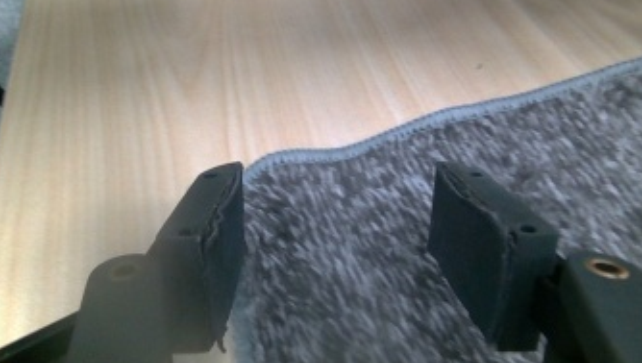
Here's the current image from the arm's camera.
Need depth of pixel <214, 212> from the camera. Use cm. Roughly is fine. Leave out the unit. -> 8
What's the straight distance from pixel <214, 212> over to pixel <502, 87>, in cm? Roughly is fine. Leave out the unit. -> 11
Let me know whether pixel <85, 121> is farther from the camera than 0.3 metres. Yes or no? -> no
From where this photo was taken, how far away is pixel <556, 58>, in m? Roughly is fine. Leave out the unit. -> 0.15
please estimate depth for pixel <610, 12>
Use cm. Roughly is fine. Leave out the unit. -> 16
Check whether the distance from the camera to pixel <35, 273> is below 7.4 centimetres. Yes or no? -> no
